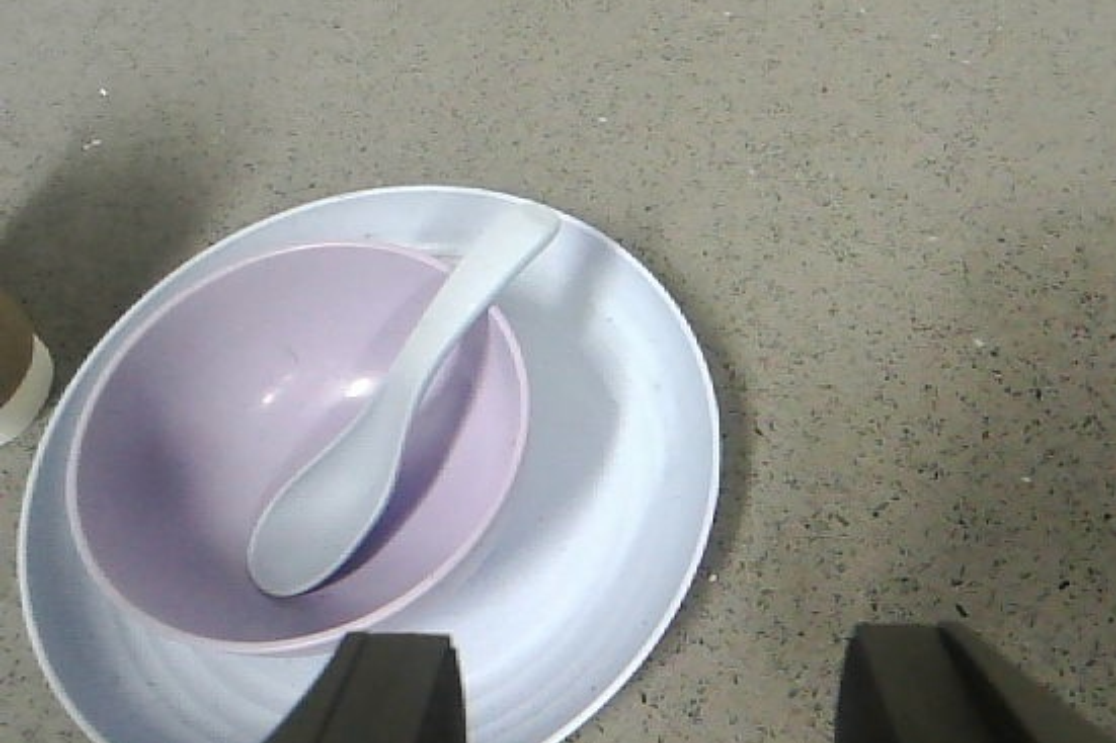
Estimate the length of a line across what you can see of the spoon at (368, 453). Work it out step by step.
True size ≈ 15.1 cm
Opposite edges: (261, 590), (556, 216)
Apparent size = √((556 − 261)² + (590 − 216)²) = 476 px
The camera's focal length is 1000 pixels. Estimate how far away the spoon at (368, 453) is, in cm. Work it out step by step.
Distance from the camera = focal length × true size / apparent size = 1000 × 15.1 / 476 = 31.7 cm
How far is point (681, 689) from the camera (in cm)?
31.1
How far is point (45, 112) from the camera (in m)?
0.461
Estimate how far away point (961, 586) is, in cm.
32.2
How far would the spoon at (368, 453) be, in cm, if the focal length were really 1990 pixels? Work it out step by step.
Distance from the camera = focal length × true size / apparent size = 1990 × 15.1 / 476 = 63.1 cm
